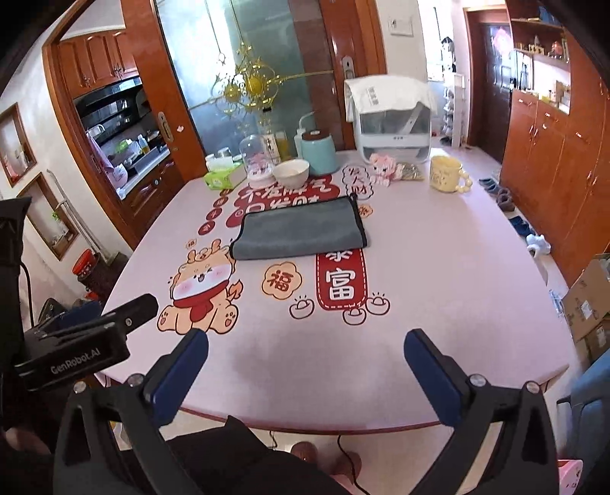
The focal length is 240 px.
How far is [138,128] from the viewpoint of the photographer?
171.2cm

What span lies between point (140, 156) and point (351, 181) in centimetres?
179.9

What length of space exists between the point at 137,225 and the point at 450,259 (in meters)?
1.775

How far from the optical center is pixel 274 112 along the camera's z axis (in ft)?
2.476

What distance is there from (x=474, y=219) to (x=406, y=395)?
0.450 meters

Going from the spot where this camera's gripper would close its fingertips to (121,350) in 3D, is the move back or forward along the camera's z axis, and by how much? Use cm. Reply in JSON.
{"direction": "back", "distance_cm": 3.6}

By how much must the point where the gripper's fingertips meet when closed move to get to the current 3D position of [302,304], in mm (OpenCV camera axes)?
(-8, 39, 278)

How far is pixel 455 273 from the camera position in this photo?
0.382 meters

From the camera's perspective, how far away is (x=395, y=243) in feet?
1.515

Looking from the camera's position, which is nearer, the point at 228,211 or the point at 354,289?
the point at 354,289

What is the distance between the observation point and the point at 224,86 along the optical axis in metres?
0.676

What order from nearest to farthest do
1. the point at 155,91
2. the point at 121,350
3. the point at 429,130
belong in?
the point at 121,350 → the point at 429,130 → the point at 155,91

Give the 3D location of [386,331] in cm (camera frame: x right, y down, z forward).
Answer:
(12.7, 11.1, 34.2)

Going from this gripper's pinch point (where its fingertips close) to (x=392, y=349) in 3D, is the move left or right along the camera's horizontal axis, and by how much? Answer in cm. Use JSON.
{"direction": "right", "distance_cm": 13.1}

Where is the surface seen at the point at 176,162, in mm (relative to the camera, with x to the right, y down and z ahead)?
(-621, -478, 923)

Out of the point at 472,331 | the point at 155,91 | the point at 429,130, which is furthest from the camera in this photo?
the point at 155,91

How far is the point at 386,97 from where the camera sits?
1.702 feet

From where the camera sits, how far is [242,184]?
77.7cm

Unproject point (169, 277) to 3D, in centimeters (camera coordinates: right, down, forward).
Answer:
(-35.1, 4.0, 52.5)

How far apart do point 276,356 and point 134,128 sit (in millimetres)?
2707

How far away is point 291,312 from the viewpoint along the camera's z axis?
40.1 cm

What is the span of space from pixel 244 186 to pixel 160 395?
787 mm

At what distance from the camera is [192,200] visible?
2.609 ft

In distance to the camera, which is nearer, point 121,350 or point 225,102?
point 121,350

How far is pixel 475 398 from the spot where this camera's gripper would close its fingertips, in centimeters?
9.5

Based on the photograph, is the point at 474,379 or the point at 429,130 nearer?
the point at 474,379

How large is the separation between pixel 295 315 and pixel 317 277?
0.088 metres
